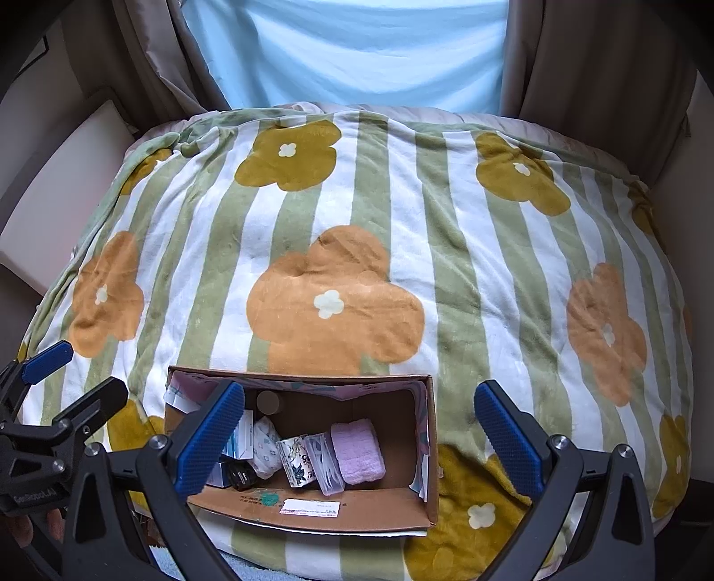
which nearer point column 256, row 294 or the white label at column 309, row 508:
The white label at column 309, row 508.
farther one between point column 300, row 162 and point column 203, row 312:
Point column 300, row 162.
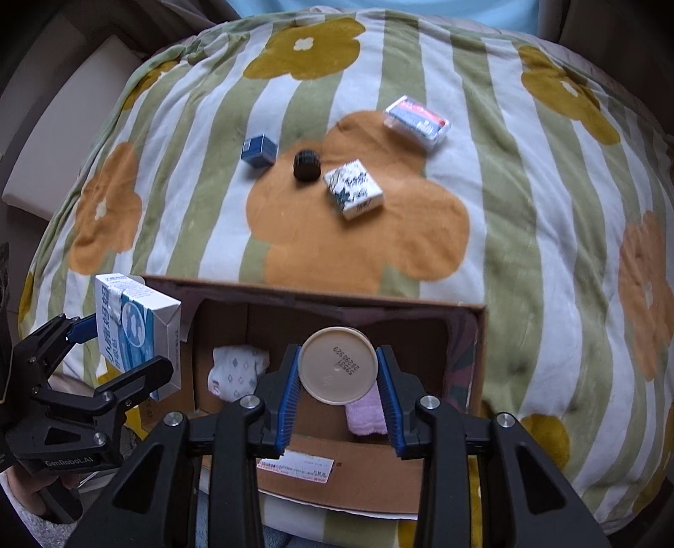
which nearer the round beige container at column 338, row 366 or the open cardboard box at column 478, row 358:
The round beige container.
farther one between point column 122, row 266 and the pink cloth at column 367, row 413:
Point column 122, row 266.
